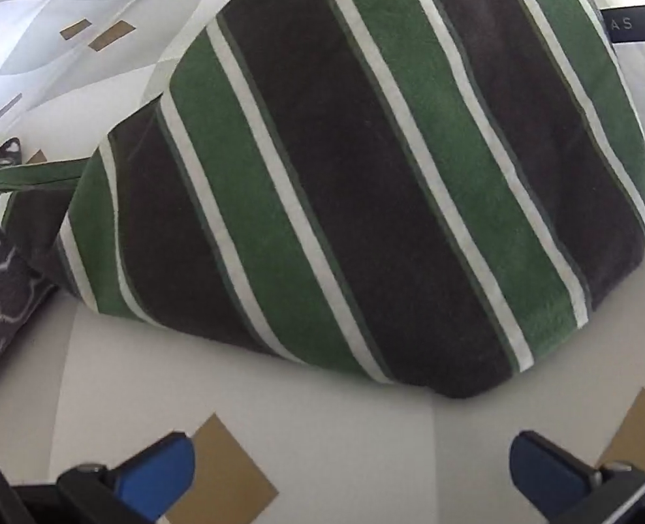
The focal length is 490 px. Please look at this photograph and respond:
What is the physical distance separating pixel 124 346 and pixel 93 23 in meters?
0.57

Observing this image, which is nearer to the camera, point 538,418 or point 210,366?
point 538,418

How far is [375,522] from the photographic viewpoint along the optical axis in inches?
6.08

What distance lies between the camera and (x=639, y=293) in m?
0.18

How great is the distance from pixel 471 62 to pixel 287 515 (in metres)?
0.19

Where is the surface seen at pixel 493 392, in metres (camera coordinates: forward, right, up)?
(0.171, 0.065, -0.049)

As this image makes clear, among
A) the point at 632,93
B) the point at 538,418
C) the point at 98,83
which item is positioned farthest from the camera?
the point at 98,83

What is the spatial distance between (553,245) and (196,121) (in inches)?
5.88

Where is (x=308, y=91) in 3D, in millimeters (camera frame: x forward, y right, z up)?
(183, -6, 67)

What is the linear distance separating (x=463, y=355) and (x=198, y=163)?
12.7cm

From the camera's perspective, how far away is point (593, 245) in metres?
0.17

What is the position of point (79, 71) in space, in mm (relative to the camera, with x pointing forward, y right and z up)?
(368, -214, 173)

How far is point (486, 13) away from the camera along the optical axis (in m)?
0.18

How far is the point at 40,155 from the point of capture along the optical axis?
1.018 ft

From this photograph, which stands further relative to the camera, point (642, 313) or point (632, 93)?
point (632, 93)

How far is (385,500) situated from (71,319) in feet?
0.58

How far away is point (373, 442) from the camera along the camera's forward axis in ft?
0.56

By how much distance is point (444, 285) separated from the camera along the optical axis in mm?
173

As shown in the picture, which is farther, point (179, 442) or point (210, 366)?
point (210, 366)

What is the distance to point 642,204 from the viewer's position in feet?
0.57

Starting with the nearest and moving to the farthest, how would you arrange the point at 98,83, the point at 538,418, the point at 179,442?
the point at 179,442 < the point at 538,418 < the point at 98,83

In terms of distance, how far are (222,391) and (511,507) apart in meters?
0.12

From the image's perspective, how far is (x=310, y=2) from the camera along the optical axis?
0.17 meters
